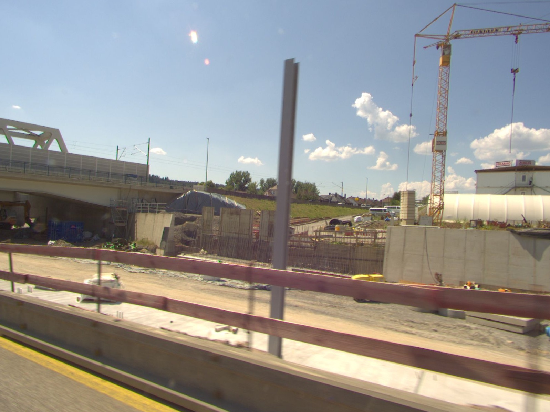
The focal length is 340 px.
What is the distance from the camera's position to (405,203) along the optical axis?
3903cm

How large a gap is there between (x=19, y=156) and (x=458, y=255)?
5574 cm

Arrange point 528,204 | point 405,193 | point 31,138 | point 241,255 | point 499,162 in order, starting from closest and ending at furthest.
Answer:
point 241,255
point 405,193
point 528,204
point 31,138
point 499,162

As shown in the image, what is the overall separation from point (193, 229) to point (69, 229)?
15.1 metres

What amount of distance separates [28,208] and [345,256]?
50904 mm

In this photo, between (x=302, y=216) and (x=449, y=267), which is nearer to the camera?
(x=449, y=267)

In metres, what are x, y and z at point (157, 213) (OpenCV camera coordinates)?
(-14.17, 0.91, 40.19)

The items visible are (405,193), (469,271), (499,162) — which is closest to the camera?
(469,271)

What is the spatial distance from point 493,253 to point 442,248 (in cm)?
299

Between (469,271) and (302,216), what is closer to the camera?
(469,271)

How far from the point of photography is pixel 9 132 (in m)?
47.2

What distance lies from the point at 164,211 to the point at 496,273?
37.1 m

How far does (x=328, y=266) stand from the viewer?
3186 cm

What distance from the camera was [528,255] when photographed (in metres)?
22.1

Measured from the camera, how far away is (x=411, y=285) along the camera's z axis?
80.4 feet

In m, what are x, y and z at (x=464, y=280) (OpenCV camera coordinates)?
(12.69, 4.86, 23.30)

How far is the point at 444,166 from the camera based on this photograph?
39.1 meters

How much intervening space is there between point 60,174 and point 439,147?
152 feet

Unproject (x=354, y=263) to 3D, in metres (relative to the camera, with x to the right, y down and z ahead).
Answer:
(7.10, 4.99, 30.68)

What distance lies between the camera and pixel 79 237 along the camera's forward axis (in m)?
42.0

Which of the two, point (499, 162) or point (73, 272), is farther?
point (499, 162)

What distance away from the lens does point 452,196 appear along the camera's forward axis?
54.4 m

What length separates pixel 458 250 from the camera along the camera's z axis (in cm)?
2392
